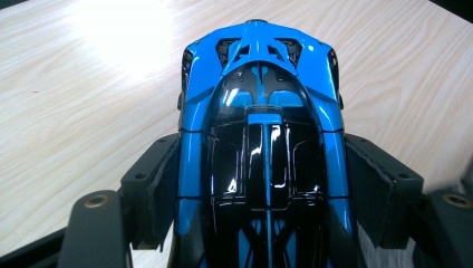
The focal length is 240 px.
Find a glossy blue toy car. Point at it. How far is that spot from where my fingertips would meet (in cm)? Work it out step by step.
Where the fingertips would meet: at (257, 150), depth: about 11.4 cm
Glossy blue toy car: at (263, 193), depth: about 7.6 cm
Forward = object depth - fingertip depth = 7.6 - 11.4 = -3.8 cm
Right of the fingertips: about -0.1 cm
Down from the fingertips: about 1.1 cm
Straight-line distance = sqrt(forward^2 + right^2 + down^2) = sqrt((-3.8)^2 + (-0.1)^2 + 1.1^2) = 4.0 cm
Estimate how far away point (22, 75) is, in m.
0.23
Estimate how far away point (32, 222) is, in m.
0.17
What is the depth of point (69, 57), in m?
0.24
